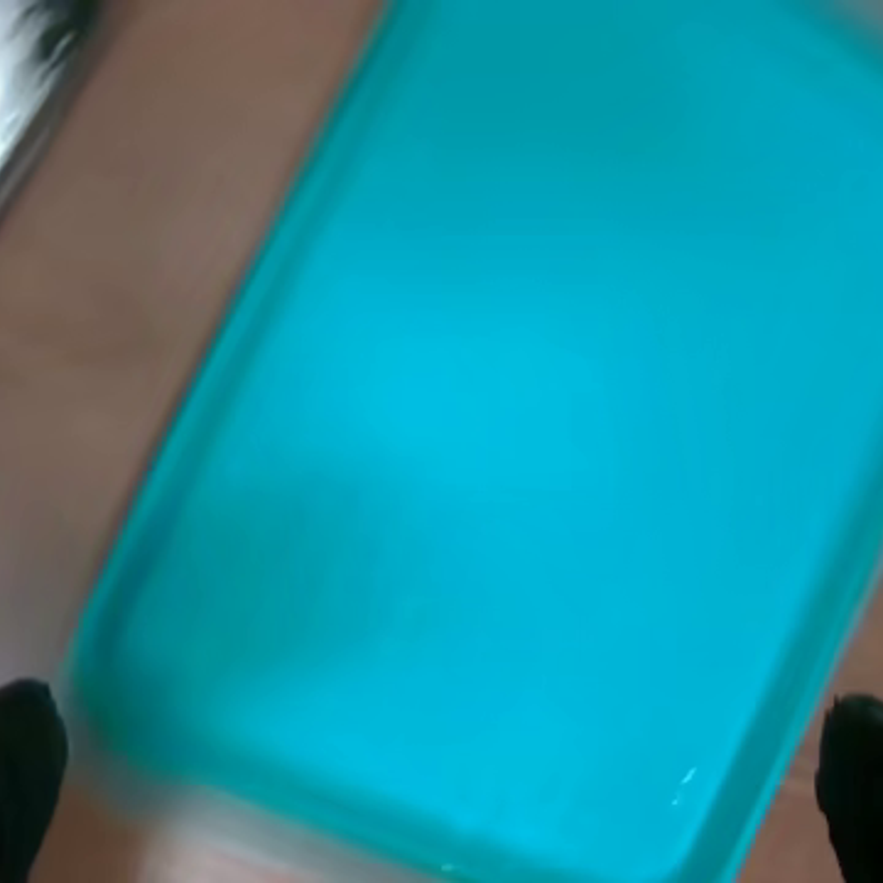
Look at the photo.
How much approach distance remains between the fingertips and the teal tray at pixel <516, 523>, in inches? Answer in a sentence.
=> The along-axis distance from the fingertips to the teal tray at pixel <516, 523> works out to 8.4 inches.
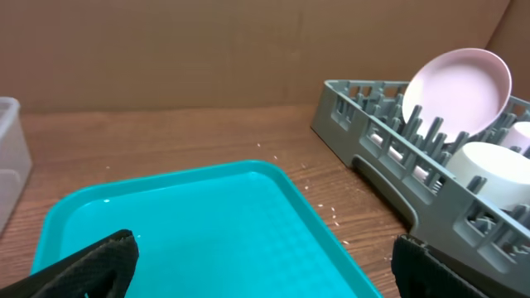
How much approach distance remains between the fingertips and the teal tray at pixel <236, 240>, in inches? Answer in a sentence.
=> The along-axis distance from the fingertips to the teal tray at pixel <236, 240> works out to 6.6 inches.
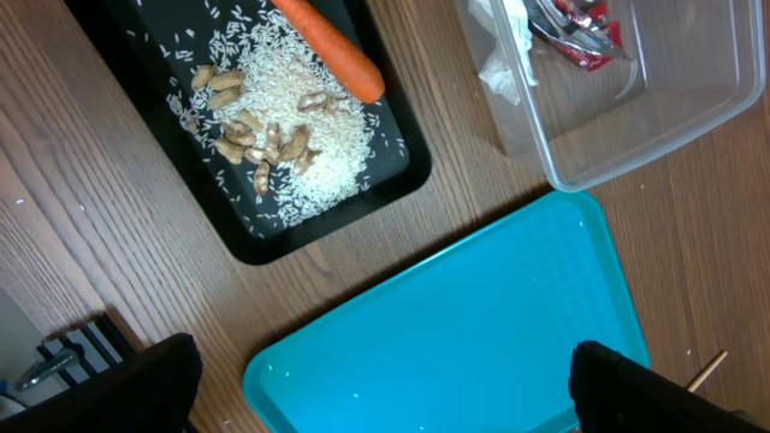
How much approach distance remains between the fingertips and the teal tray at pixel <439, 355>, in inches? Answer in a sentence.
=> The along-axis distance from the fingertips to the teal tray at pixel <439, 355> works out to 9.8 inches.
